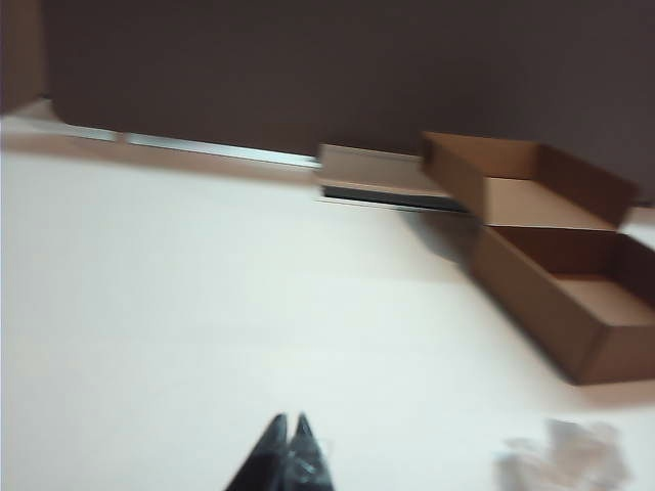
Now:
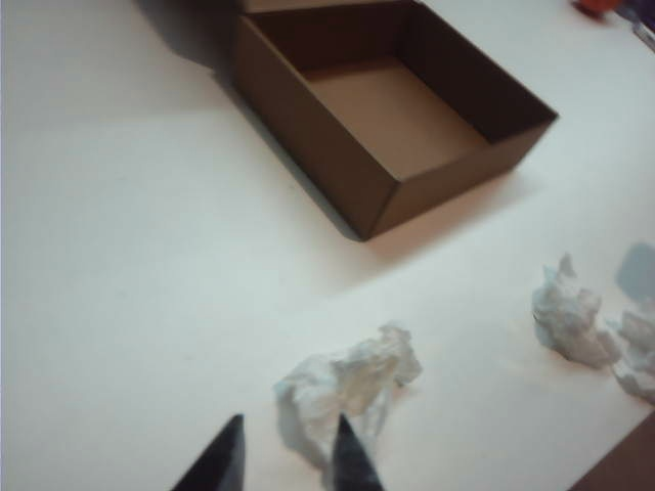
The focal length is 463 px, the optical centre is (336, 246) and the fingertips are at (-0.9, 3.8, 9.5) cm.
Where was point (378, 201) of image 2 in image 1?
[587, 339]
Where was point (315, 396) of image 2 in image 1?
[532, 458]
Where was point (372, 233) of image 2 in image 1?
[584, 377]
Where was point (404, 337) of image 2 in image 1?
[613, 434]
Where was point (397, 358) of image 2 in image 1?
[604, 446]
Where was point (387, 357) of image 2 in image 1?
[594, 440]
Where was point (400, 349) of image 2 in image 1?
[608, 440]
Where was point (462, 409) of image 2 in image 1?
out of view
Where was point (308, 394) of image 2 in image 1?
[526, 457]
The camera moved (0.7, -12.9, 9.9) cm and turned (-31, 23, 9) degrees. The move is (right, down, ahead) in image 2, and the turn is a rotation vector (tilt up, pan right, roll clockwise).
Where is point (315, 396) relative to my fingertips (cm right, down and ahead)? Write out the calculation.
In image 1: (532, 458)
Lens distortion: small
With the camera's turn undone = (532, 458) rotated by (31, -23, -9) degrees = (333, 172)
Disparity in y = 172 - 396 = -224 px
Pixels from centre = 172 - 246 = -74 px
Depth = (focal length × move down - pixels from centre × move ahead) / disparity = (463 × (-12.9) - (-74) × 9.9) / (-224) = (-5972.7 - (-732.6)) / (-224) = -5240.1 / (-224) = 23.4 cm
Right of the camera = (x - centre x) × depth / focal length = (315 - 336) × 23.4 / 463 = -1.1 cm
Down from the camera = (y - centre y) × depth / focal length = (396 - 246) × 23.4 / 463 = 7.6 cm
Offset = (right, down, depth) - fingertips = (-1.1, 7.6, 23.4) - (-0.9, 3.8, 9.5) = (-0.2, 3.8, 13.9) cm
Would closing now pinch that exact spot? no
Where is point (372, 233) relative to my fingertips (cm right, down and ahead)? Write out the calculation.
In image 1: (584, 377)
Lens distortion: small
With the camera's turn undone = (584, 377) rotated by (31, -23, -9) degrees = (373, 95)
Disparity in y = 95 - 233 = -138 px
Pixels from centre = 95 - 246 = -151 px
Depth = (focal length × move down - pixels from centre × move ahead) / disparity = (463 × (-12.9) - (-151) × 9.9) / (-138) = (-5972.7 - (-1494.9)) / (-138) = -4477.8 / (-138) = 32.4 cm
Right of the camera = (x - centre x) × depth / focal length = (372 - 336) × 32.4 / 463 = 2.5 cm
Down from the camera = (y - centre y) × depth / focal length = (233 - 246) × 32.4 / 463 = -0.9 cm
Offset = (right, down, depth) - fingertips = (2.5, -0.9, 32.4) - (-0.9, 3.8, 9.5) = (3.4, -4.7, 22.9) cm
Would closing now pinch that exact spot? no
